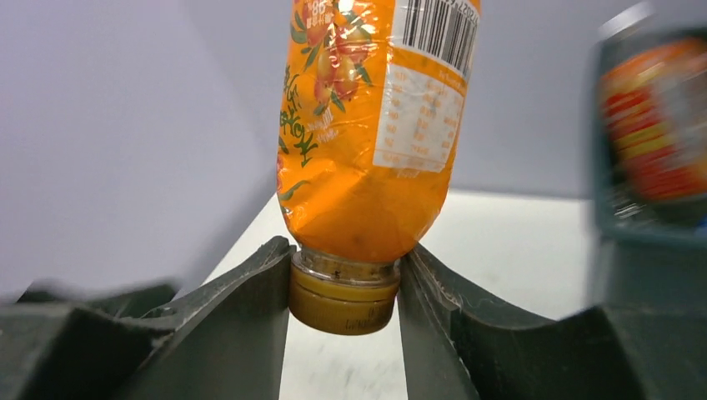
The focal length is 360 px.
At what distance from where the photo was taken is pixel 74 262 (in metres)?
0.625

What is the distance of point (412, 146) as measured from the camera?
4.15 inches

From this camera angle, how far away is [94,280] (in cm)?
65.5

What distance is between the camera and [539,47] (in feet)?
1.761

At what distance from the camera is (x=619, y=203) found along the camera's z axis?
381 mm

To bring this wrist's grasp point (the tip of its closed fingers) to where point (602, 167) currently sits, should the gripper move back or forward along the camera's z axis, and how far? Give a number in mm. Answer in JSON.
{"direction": "forward", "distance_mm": 121}

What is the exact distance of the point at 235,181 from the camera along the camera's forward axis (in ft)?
3.028

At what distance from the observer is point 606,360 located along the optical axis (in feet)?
0.106

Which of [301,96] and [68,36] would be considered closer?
[301,96]

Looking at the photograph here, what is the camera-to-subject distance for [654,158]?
0.339m

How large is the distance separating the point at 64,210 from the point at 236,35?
0.467 meters

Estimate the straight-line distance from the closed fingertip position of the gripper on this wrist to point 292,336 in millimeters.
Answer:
558

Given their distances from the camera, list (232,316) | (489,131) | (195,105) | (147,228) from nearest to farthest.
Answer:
(232,316), (489,131), (147,228), (195,105)

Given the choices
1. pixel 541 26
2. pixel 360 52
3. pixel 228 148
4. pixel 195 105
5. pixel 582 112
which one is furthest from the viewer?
pixel 228 148

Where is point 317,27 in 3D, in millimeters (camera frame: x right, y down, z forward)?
(-10, -50, 106)

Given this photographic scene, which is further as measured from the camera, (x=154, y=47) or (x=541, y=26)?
(x=154, y=47)

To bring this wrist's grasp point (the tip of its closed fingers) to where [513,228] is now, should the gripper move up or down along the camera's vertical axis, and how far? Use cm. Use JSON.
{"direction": "down", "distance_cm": 3.7}

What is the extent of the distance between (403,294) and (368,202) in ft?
0.116

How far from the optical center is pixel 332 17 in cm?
10.3

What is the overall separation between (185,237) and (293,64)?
0.795 m

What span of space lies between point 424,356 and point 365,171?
51 millimetres

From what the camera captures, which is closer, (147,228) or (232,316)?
(232,316)

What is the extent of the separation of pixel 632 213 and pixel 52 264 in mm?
829

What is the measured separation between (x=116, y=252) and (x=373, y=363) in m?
0.522

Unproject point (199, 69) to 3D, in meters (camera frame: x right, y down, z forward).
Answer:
(-0.337, -0.289, 0.801)

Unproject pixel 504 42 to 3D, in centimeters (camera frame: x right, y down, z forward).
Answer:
(23.7, -24.2, 55.3)

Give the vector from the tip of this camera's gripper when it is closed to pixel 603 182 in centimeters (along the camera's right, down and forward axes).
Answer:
(18.6, -3.1, 11.0)
